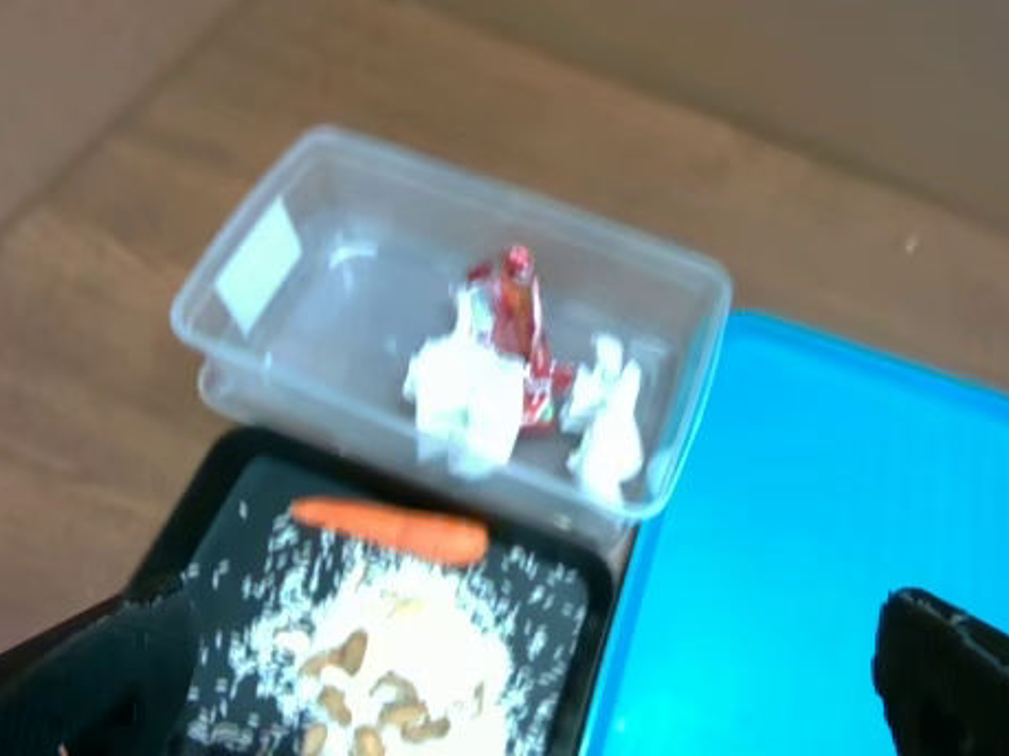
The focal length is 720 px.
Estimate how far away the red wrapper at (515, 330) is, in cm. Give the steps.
True size ≈ 12.6 cm
Opposite edges: (489, 259), (551, 424)
Size in pixels = sqrt((551 - 489)^2 + (424 - 259)^2) = 176 px
Distance from the camera = focal length * true size / size in pixels = 720 * 12.6 / 176 = 51.5 cm
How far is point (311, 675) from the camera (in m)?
0.42
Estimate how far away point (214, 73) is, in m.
0.67
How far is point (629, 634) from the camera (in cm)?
45.3
